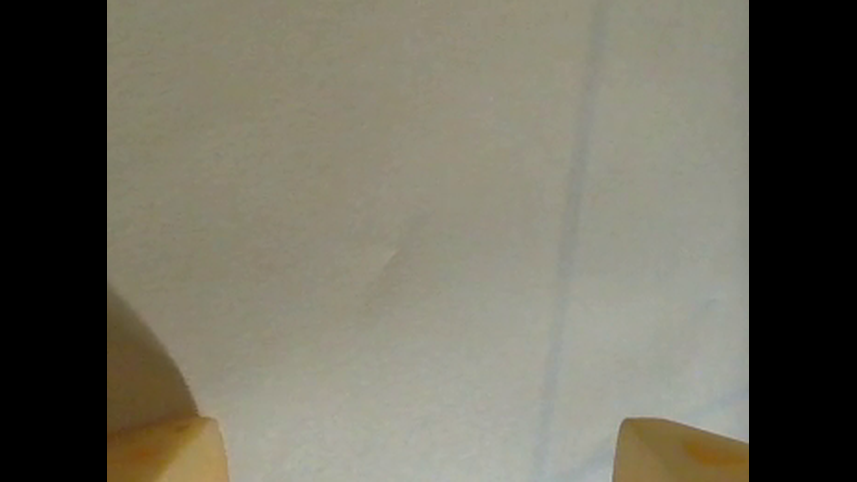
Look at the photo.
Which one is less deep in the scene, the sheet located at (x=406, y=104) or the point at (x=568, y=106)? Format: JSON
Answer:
{"result": "sheet located at (x=406, y=104)"}
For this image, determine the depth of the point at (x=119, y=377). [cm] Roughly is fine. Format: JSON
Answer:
{"result_cm": 8}
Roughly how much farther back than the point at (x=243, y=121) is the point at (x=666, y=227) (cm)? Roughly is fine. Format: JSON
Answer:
{"result_cm": 6}
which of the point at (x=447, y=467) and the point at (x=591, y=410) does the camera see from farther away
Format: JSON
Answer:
{"result": "point at (x=591, y=410)"}
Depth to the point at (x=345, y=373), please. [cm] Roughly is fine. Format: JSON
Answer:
{"result_cm": 11}
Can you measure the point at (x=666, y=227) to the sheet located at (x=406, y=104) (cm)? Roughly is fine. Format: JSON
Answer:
{"result_cm": 7}
